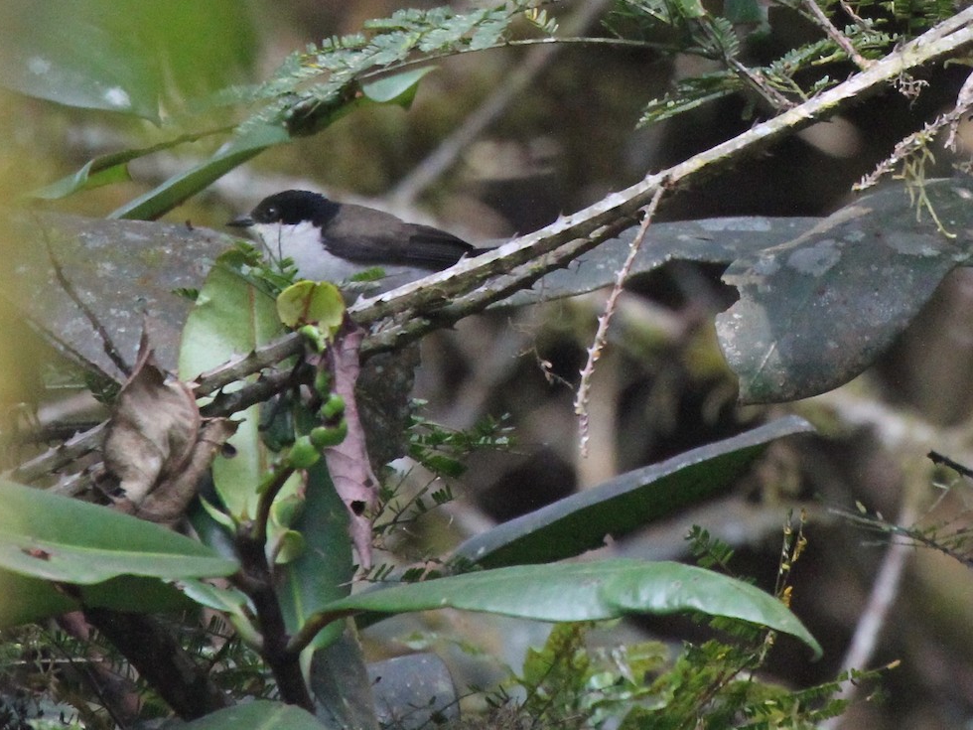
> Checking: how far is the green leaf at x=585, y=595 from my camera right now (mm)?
The camera is 717 millimeters from the green leaf at x=585, y=595.
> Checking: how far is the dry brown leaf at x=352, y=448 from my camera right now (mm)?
The camera is 827 millimeters from the dry brown leaf at x=352, y=448.
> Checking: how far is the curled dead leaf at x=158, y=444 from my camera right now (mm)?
The camera is 785 millimeters from the curled dead leaf at x=158, y=444.
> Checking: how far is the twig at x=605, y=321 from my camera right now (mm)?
The camera is 801 millimeters from the twig at x=605, y=321.
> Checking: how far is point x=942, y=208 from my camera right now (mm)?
The camera is 945 millimeters from point x=942, y=208.
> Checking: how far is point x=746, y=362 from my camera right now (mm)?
The camera is 886 millimeters from point x=746, y=362.
